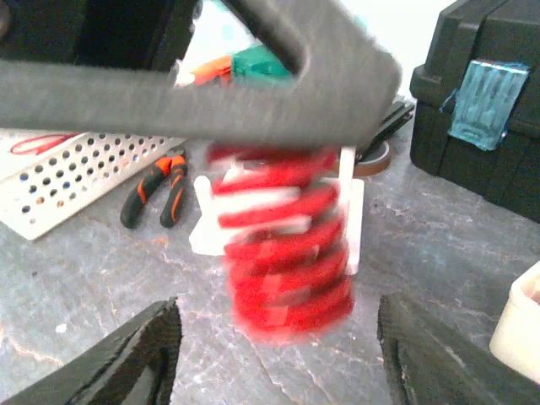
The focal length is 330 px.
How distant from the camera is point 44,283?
1.006 feet

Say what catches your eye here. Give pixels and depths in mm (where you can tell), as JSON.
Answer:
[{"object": "white fixture", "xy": [354, 211], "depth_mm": 327}, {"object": "spring", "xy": [283, 245]}]

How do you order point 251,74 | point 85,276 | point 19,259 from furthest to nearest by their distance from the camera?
point 251,74, point 19,259, point 85,276

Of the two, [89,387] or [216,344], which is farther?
[216,344]

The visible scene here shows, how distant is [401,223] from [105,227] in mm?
316

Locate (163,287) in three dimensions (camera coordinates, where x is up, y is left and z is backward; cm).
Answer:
(-7.7, 9.4, -29.4)

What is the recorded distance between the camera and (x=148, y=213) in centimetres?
36.9

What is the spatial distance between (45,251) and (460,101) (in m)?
0.435

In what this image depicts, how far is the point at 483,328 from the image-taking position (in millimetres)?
240

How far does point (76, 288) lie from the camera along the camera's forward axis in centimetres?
29.9

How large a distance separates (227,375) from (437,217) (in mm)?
248

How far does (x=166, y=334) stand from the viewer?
0.087 metres

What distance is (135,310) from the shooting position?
0.277 metres

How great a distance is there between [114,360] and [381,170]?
1.240 ft

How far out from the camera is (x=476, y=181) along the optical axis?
0.342 metres

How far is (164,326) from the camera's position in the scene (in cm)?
8.7

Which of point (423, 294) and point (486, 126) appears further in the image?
point (486, 126)

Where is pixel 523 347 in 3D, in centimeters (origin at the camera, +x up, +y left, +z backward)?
(-8.9, -15.5, -19.7)
